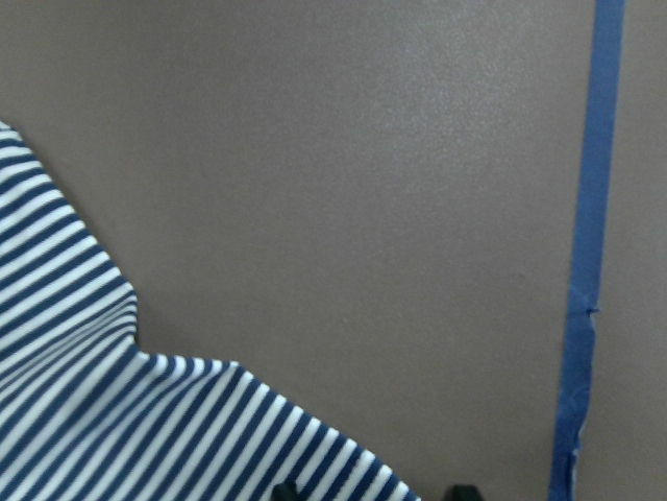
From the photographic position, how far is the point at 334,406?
15.3 centimetres

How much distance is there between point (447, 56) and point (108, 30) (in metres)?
0.117

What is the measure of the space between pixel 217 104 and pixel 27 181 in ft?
0.210

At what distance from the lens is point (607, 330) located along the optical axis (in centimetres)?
15.8

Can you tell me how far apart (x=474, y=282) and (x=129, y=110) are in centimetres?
12.9

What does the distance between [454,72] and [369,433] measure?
124 mm

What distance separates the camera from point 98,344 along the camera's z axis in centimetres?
14.3

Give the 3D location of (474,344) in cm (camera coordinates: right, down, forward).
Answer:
(4.5, 3.1, 15.7)

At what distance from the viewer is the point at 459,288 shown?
158mm

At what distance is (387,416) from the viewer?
6.04 inches

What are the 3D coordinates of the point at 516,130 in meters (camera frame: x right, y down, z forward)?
(0.062, -0.040, 0.165)

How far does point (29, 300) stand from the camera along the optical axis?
149mm

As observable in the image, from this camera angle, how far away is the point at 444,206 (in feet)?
0.529

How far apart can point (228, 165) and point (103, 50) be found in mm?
59

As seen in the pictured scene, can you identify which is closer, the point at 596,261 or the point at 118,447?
the point at 118,447

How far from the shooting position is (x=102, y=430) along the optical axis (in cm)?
13.9

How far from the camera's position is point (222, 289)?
6.17 inches

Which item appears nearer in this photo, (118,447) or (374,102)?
(118,447)

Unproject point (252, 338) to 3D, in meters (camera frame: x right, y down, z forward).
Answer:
(-0.026, 0.029, 0.155)

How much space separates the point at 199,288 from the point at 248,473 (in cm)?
5.8
